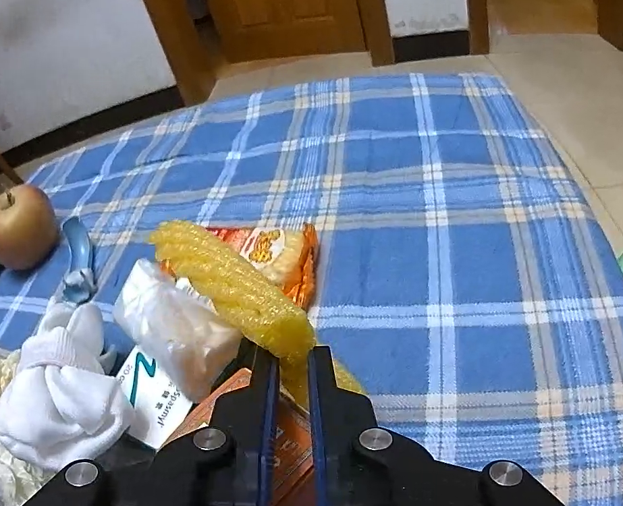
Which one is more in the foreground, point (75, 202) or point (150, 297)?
point (150, 297)

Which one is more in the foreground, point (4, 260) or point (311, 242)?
point (311, 242)

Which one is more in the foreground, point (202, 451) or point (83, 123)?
point (202, 451)

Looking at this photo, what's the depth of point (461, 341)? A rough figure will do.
18 cm

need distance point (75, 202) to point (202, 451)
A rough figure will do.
35 cm

